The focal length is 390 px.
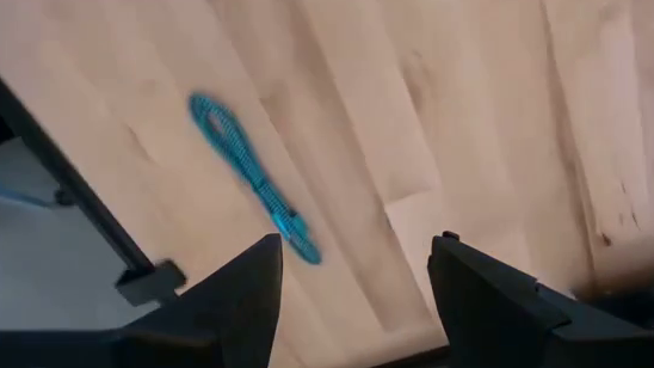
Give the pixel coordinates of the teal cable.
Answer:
(253,182)

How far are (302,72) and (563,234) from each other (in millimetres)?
252

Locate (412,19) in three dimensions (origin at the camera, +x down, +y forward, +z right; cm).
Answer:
(-10.2, 24.1, 5.3)

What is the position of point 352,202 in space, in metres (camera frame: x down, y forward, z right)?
(0.015, 0.302, 0.020)

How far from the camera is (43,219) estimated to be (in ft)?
3.640

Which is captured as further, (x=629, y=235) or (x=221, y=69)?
(x=629, y=235)

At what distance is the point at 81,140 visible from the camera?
273mm

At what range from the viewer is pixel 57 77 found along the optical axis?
0.252m

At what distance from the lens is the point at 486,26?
243 mm

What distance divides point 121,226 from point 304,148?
16.3cm

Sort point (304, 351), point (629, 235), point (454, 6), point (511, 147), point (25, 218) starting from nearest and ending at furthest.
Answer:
point (454, 6) < point (511, 147) < point (629, 235) < point (304, 351) < point (25, 218)

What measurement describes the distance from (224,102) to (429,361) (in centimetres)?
30.8

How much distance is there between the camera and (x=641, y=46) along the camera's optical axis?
250 mm

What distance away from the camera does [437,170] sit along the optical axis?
0.953 ft

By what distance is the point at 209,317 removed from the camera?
0.198 feet

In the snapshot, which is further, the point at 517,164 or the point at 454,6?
the point at 517,164

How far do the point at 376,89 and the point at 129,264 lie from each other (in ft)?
0.812

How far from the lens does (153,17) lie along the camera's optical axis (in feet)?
0.776
